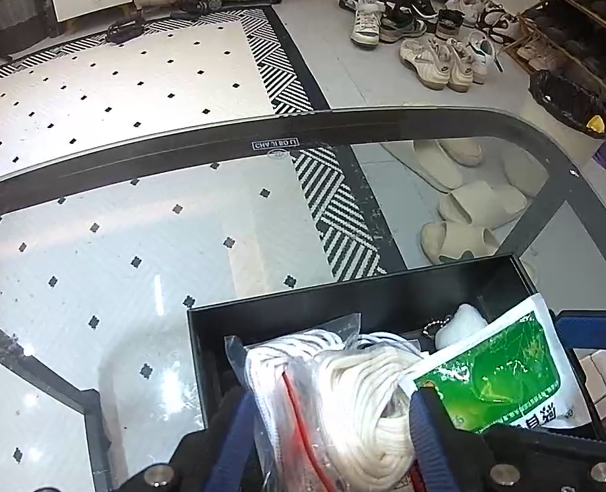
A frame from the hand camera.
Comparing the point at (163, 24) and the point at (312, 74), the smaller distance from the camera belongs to the point at (312, 74).
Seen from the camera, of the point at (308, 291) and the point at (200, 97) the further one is the point at (200, 97).
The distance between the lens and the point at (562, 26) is 122.0 cm.
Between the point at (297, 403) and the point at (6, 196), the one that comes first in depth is the point at (297, 403).
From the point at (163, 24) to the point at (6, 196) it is 142.5 cm.
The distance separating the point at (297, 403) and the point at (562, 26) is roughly 178.4 cm.
